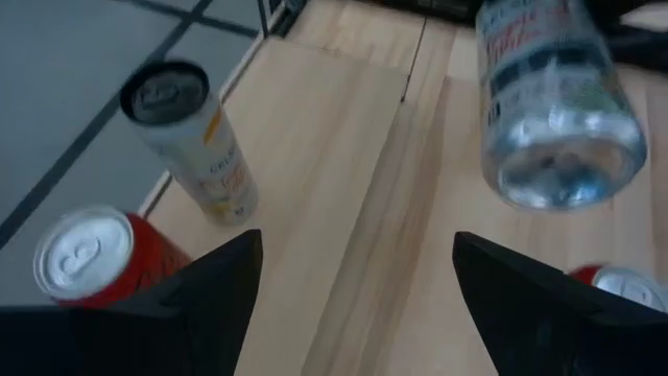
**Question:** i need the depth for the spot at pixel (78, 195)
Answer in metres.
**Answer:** 1.337 m

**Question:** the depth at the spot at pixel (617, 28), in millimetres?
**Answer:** 503 mm

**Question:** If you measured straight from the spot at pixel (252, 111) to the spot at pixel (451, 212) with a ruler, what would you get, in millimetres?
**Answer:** 258 mm

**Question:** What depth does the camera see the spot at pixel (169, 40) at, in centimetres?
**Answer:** 173.5 cm

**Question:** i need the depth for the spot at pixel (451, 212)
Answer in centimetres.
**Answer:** 38.8 cm

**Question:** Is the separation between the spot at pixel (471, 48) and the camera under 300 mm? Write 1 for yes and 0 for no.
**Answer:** 0

